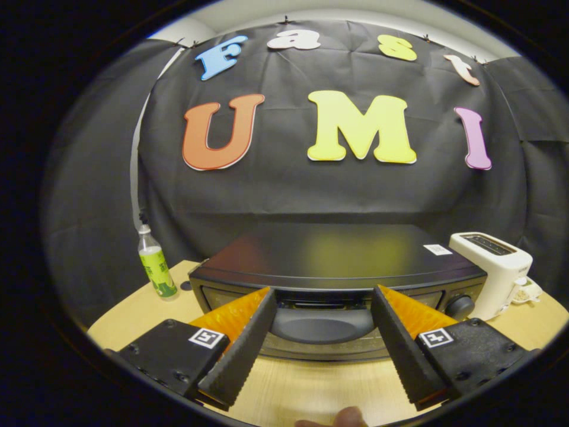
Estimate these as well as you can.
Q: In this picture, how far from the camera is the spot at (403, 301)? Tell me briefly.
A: Depth: 3.8 inches.
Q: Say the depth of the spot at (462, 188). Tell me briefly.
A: 17.0 inches, roughly.
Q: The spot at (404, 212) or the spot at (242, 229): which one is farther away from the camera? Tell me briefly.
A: The spot at (242, 229) is further.
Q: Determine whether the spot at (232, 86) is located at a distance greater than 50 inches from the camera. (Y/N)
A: N
